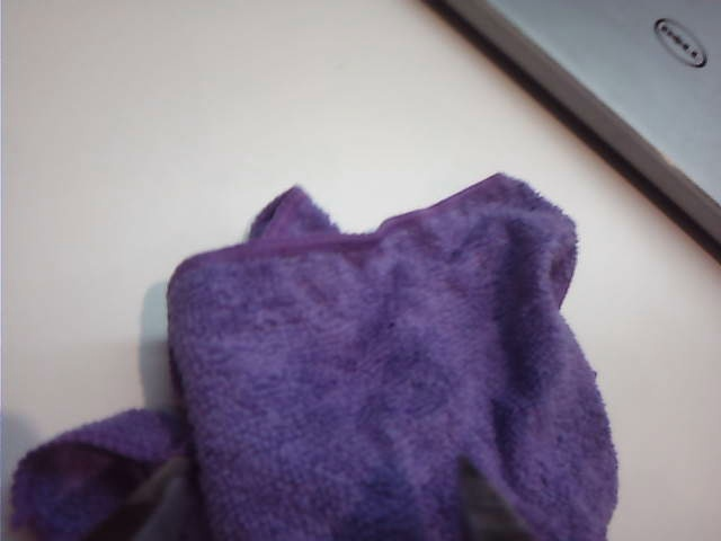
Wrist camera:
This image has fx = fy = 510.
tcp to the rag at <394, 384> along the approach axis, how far 46 mm
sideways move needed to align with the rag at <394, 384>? Right by 16 mm
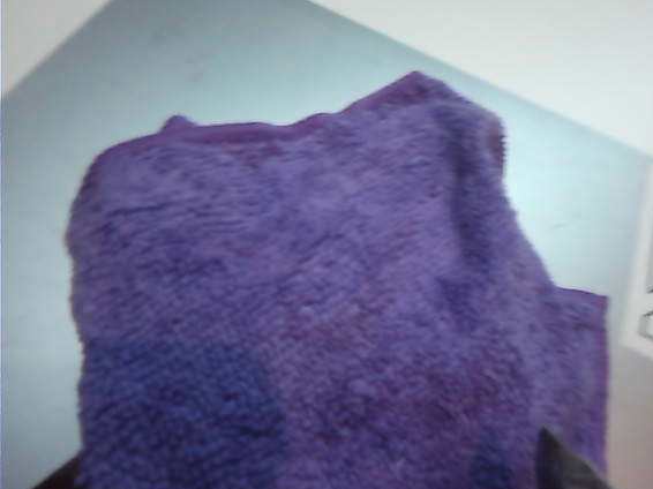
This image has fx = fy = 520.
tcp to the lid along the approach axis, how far 148 mm
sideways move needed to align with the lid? Left by 67 mm
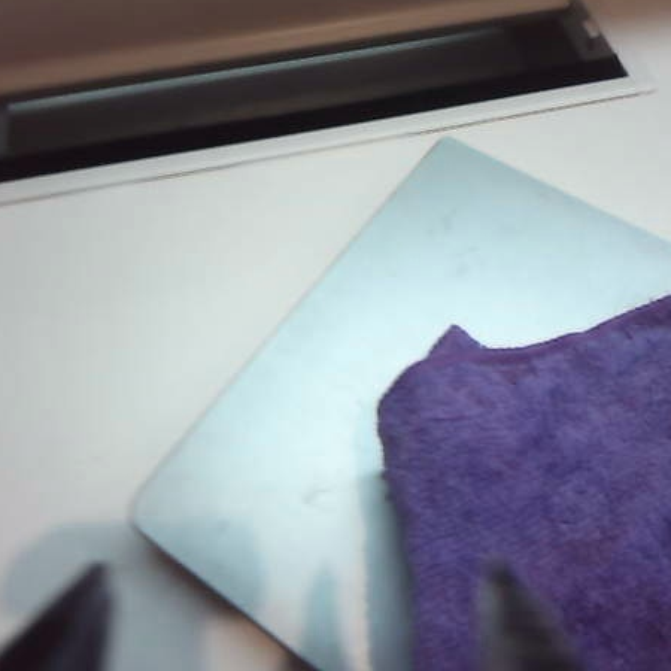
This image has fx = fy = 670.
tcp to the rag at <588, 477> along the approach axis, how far 90 mm
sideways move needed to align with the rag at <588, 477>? Right by 76 mm
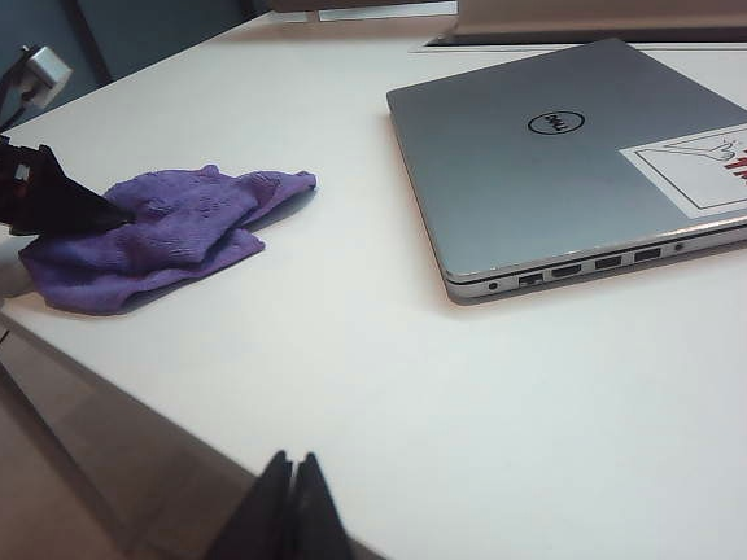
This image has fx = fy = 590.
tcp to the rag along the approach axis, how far 292 mm
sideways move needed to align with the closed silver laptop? Right by 149 mm
